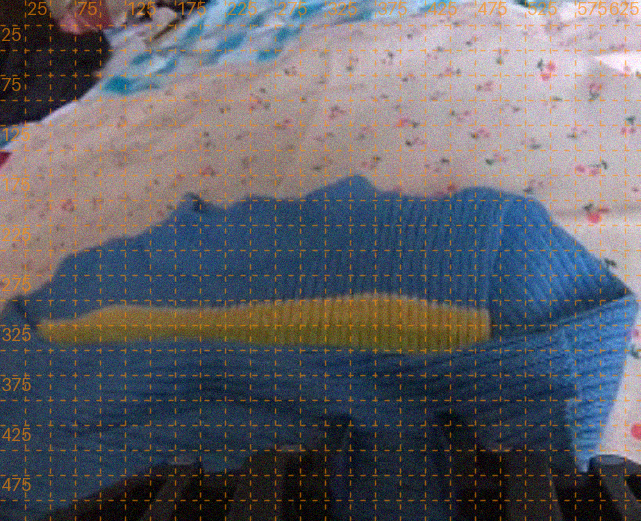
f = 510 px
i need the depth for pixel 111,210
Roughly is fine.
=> Pixel 111,210 has a depth from the camera of 40 cm.
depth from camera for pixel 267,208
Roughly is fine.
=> Pixel 267,208 appears at a camera distance of 28 cm.
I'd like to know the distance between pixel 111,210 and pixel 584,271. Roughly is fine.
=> The segment joining pixel 111,210 and pixel 584,271 has a length of 36 cm.
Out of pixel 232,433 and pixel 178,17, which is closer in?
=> Of pixel 232,433 and pixel 178,17, the lower depth value goes to pixel 232,433.
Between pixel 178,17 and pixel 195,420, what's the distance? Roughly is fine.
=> Going straight from pixel 178,17 to pixel 195,420 covers 125 cm.
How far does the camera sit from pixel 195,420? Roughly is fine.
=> From the lens, pixel 195,420 is about 16 cm away.
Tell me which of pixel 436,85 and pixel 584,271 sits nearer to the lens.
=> Of pixel 436,85 and pixel 584,271, the lower depth value goes to pixel 584,271.
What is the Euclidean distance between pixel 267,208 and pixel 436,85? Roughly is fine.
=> Pixel 436,85 lies at a distance from pixel 267,208 of about 18 cm.
